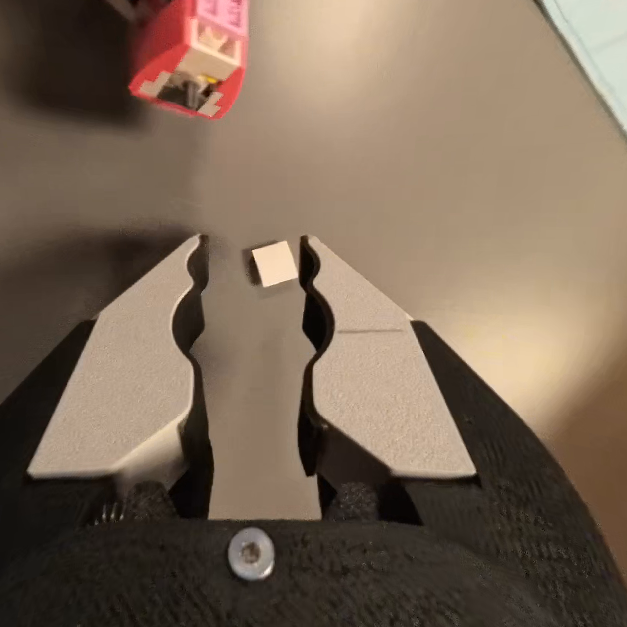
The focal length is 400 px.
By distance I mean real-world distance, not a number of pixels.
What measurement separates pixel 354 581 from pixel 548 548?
0.093 ft

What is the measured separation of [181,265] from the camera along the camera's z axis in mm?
109

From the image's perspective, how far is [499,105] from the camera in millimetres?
211

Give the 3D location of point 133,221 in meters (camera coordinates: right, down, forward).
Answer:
(-0.082, -0.042, 0.166)

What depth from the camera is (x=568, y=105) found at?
0.22 meters

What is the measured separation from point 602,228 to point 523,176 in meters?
0.05

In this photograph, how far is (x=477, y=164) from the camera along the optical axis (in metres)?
0.21

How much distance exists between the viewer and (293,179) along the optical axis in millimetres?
184

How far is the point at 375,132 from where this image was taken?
0.640 feet

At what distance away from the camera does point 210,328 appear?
0.17 m

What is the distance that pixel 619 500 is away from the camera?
0.21 meters

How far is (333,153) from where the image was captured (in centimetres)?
18.9

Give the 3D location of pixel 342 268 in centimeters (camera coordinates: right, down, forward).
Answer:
(0.7, -1.4, 11.6)

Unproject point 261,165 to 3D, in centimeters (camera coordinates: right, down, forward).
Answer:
(-2.6, -7.1, 18.1)
